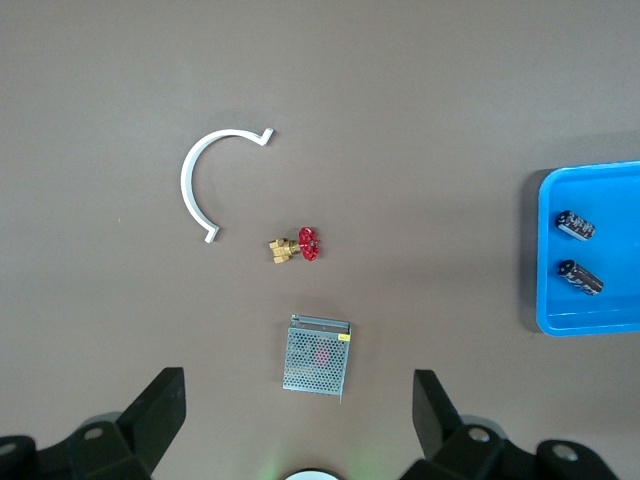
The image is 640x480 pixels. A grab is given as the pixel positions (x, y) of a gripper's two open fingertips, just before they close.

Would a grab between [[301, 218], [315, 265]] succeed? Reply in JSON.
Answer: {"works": true}

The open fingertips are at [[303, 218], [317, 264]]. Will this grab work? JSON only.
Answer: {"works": true}

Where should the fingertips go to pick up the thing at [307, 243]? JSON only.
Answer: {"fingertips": [[296, 246], [322, 237]]}

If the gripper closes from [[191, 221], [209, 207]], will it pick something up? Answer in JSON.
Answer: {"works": true}

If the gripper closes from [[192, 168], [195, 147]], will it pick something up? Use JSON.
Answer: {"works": false, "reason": "too_narrow"}

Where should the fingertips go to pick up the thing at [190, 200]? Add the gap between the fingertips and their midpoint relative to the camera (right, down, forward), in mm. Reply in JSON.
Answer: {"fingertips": [[184, 152], [203, 163]], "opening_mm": 32, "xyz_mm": [-199, -132, 597]}

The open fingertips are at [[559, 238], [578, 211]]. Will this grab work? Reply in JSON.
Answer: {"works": true}

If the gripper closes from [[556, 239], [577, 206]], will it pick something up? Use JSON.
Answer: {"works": true}

